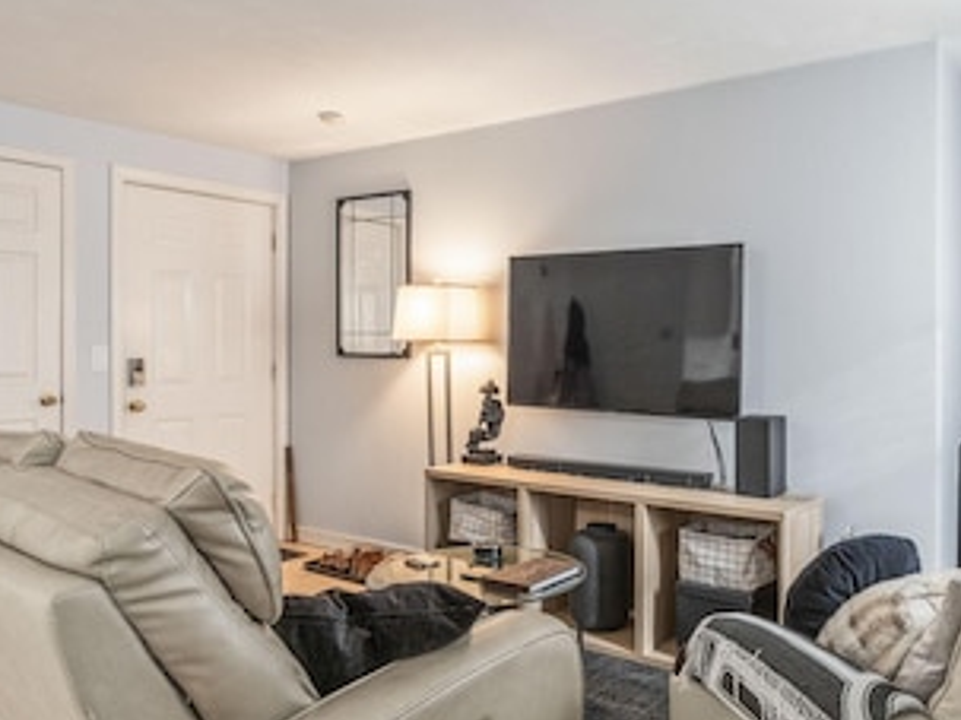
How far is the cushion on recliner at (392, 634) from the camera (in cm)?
163.6
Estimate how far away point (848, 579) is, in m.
2.01
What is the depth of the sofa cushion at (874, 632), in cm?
169.9
